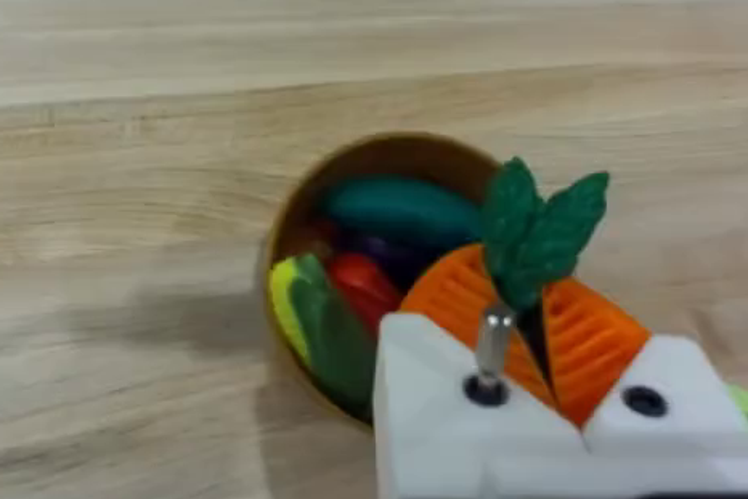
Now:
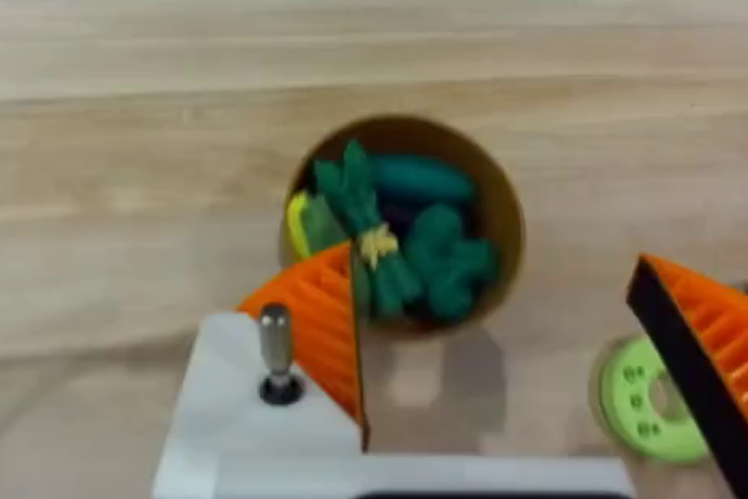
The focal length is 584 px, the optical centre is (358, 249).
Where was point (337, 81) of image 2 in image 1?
[318, 79]
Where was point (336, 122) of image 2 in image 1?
[319, 132]
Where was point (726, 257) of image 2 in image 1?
out of view
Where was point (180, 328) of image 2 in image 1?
[135, 407]
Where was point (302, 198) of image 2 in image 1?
[292, 263]
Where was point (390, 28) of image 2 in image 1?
[379, 12]
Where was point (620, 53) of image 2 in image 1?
[643, 38]
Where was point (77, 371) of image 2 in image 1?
[1, 475]
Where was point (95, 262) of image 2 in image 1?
[18, 328]
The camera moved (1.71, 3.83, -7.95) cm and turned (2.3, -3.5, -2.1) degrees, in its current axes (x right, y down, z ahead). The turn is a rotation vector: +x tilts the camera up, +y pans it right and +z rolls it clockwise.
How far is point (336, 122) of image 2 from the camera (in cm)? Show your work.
Match in image 1: (319, 132)
Lens distortion: small
Corrected for the turn = (319, 132) rotated by (-2.3, 3.5, 2.1) degrees = (359, 156)
Disparity in y = 156 - 122 = 34 px
Pixels from centre = 156 - 249 = -93 px
Depth = (focal length * move down - pixels from centre * move ahead) / disparity = (584 * 3.83 - (-93) * (-7.95)) / 34 = (2236.72 - 739.35) / 34 = 1497.37 / 34 = 44.0 cm
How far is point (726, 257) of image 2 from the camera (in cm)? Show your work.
Match in image 1: out of view, so can't triangulate
Estimated depth ~ 46.8 cm
